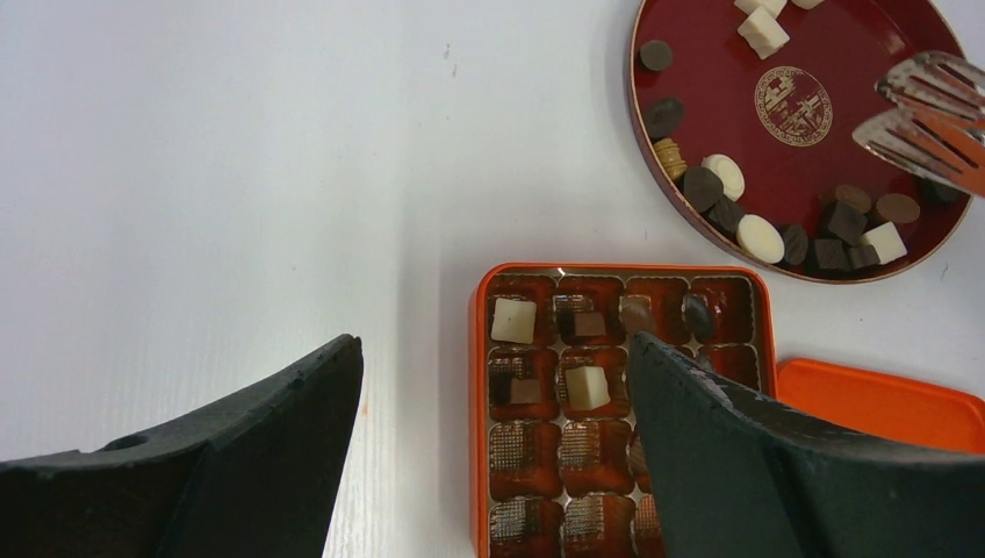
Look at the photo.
Which gripper side, left or right, should face the lid for a sideways push, as the camera sees it?
Right
Is the left half of the image free of the lid?
Yes
If you stood in front of the camera looking at it, would the red plate @ <798, 156> be on your left?
Yes
